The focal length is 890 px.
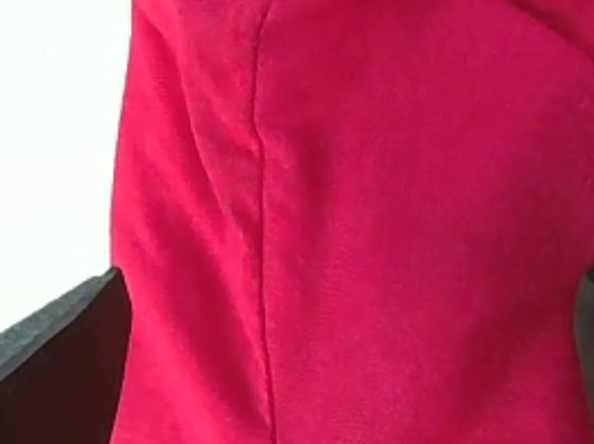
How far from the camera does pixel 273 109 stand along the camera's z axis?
6.90 inches

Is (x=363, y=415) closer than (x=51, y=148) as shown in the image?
Yes

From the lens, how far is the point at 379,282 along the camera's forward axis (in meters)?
0.167

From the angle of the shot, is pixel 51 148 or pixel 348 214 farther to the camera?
pixel 51 148

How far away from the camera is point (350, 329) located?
0.171 m

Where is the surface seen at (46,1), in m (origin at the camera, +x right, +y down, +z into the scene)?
(-0.078, -0.069, 0.280)

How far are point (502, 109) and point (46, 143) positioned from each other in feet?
0.574

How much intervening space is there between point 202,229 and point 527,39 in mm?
84

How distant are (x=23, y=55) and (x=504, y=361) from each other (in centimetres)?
20.2

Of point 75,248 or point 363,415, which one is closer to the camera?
point 363,415

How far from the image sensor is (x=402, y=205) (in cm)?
16.4

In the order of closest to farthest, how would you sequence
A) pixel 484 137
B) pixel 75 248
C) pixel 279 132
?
pixel 484 137
pixel 279 132
pixel 75 248

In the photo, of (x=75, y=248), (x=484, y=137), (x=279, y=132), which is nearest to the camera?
(x=484, y=137)

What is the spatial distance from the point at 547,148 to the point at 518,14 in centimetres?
2.4

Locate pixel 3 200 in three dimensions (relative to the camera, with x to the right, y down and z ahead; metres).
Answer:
(-0.098, -0.008, 0.306)

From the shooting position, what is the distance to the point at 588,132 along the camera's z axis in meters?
0.141

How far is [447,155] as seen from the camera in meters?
0.158

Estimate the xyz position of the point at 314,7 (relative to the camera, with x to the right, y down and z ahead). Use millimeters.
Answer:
(3, -41, 169)

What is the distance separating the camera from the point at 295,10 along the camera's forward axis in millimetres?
170

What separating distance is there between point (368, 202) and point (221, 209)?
0.036 m

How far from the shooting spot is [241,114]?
0.180 m

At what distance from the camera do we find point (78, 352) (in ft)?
0.416
